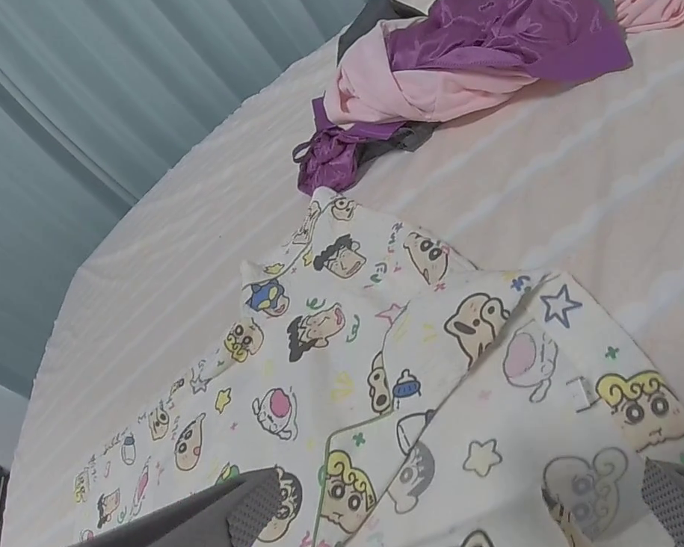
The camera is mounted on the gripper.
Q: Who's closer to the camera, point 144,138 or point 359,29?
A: point 359,29
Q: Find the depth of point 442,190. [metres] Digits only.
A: 0.333
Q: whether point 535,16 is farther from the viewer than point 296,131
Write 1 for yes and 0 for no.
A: 0
